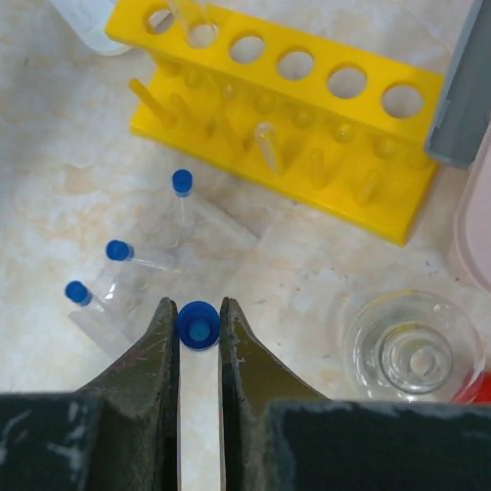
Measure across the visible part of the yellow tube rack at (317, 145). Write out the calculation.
True size ≈ 24.0 cm
Opposite edges: (107, 28), (437, 167)
Apparent size = √((437 − 107)² + (167 − 28)²) = 358 px
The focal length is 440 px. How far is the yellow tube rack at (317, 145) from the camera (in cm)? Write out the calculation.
Depth = focal length × true size / apparent size = 440 × 24.0 / 358 = 29.5 cm
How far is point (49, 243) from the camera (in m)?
0.39
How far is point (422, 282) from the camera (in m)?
0.31
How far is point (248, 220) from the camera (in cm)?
34.3
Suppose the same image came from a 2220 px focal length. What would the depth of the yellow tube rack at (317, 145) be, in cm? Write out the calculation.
Depth = focal length × true size / apparent size = 2220 × 24.0 / 358 = 148.8 cm
